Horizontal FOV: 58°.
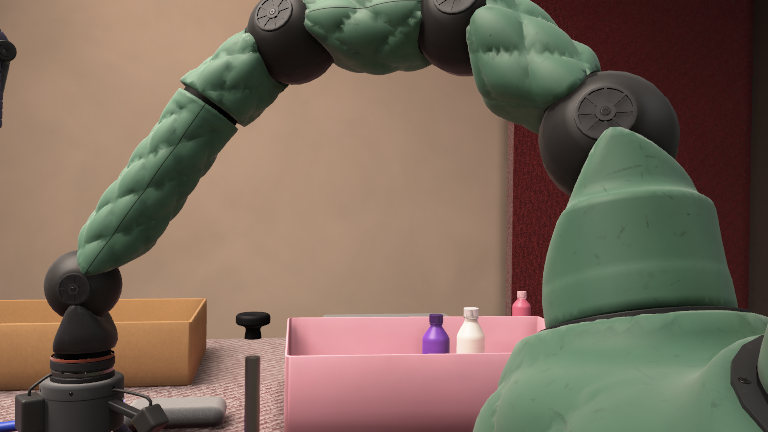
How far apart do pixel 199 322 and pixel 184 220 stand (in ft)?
2.59

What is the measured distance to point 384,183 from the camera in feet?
7.77

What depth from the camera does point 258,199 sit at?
90.47 inches

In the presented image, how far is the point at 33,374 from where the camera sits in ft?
4.38

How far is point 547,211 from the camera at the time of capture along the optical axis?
94.03 inches

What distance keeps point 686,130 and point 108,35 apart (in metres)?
1.99

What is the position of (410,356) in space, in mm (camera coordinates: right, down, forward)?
(42, 221, 1094)

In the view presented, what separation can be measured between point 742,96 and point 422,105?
3.830ft

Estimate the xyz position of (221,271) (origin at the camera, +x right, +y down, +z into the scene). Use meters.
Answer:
(-0.533, 0.182, 2.281)

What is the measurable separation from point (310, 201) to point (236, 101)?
5.270ft

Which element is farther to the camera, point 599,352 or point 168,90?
point 168,90

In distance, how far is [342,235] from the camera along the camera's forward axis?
2346 millimetres

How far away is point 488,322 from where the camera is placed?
4.909 feet

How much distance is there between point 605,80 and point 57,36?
206.7cm

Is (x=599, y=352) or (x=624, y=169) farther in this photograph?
(x=624, y=169)

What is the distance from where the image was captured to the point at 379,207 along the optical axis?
236.6 centimetres

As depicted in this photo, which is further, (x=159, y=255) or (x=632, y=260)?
(x=159, y=255)

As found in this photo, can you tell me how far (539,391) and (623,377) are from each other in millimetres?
54

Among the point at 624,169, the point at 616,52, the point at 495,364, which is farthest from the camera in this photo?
the point at 616,52

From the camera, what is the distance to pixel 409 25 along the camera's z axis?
66.7 centimetres

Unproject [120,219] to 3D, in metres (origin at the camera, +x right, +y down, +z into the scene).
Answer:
(-0.270, 0.004, 0.712)

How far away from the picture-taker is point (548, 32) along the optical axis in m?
0.61

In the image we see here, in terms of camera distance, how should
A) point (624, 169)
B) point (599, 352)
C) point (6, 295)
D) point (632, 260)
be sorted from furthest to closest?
1. point (6, 295)
2. point (624, 169)
3. point (632, 260)
4. point (599, 352)
